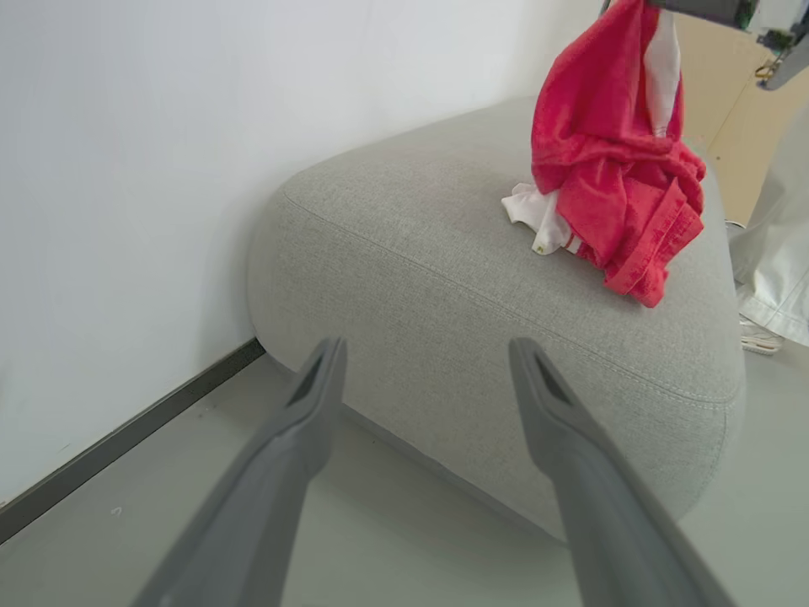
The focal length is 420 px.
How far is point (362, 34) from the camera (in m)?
0.526
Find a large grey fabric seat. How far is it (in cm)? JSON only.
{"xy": [397, 266], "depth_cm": 39.8}
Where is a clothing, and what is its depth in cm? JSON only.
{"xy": [625, 174], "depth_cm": 34.9}
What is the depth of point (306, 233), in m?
0.429
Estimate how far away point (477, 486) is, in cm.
45.7
